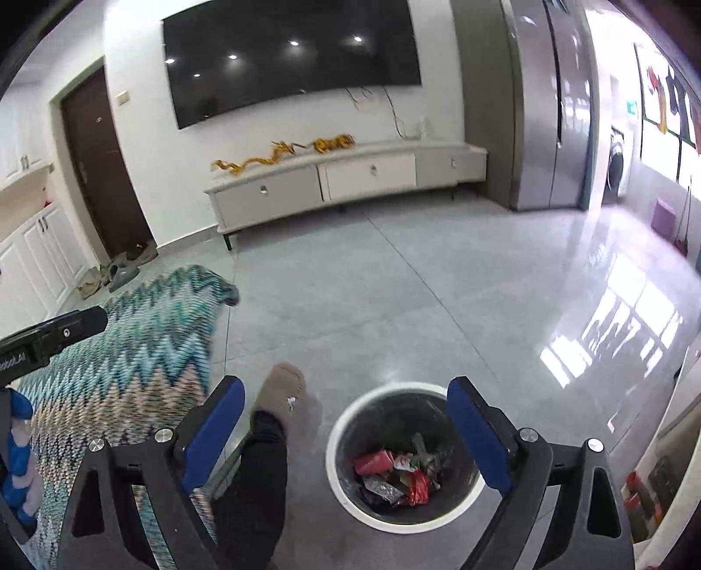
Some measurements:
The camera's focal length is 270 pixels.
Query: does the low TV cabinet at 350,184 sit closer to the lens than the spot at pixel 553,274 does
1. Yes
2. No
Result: 2
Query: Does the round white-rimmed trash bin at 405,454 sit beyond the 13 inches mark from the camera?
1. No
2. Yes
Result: 2
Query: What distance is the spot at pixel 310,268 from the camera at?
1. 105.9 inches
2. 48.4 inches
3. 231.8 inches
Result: 2
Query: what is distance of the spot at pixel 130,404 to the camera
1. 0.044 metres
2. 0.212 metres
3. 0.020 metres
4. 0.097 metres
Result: 2
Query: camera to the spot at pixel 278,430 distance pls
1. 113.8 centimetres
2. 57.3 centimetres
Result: 2
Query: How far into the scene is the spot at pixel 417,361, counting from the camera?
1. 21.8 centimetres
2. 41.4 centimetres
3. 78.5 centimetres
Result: 3
